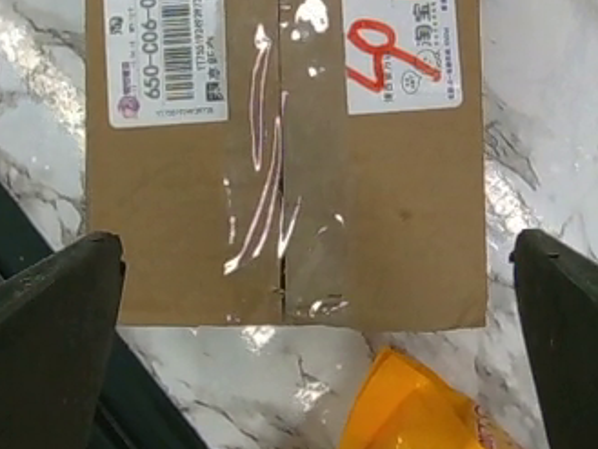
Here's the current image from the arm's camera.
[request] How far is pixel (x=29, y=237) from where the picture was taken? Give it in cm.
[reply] 37.2 cm
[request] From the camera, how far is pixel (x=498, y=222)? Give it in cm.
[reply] 34.9 cm
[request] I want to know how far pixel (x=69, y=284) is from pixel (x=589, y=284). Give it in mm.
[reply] 85 mm
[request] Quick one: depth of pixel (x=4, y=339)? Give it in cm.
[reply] 10.2 cm
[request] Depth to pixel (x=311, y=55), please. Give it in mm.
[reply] 256 mm
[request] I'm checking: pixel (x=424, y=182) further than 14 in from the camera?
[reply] no
